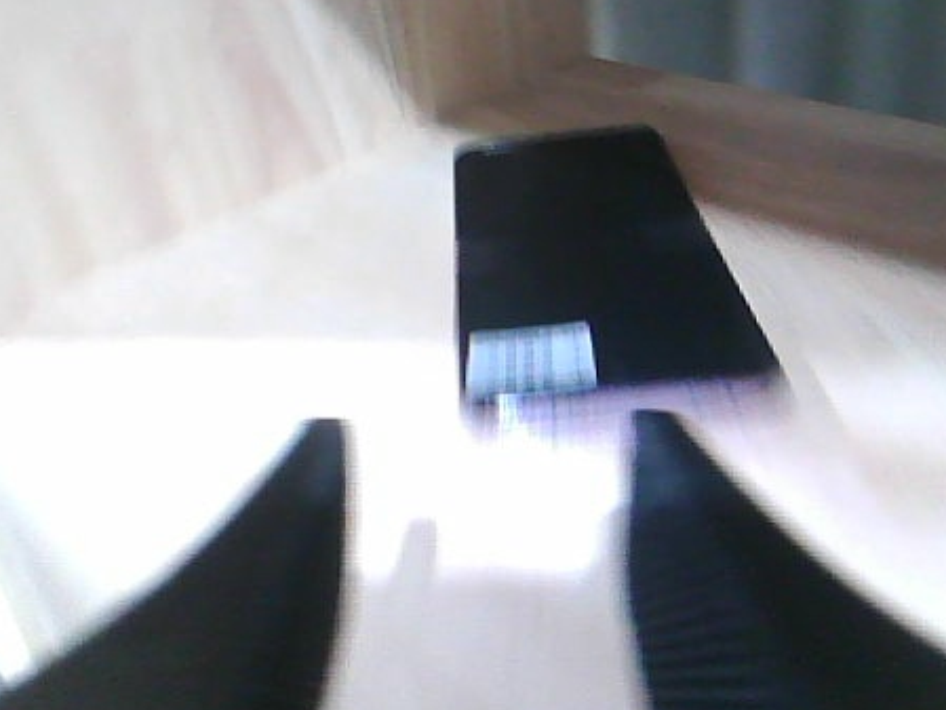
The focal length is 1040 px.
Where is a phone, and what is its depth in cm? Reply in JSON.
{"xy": [595, 279], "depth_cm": 29.7}
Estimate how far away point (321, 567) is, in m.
0.092
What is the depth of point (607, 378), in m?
0.255
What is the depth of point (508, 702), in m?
0.188
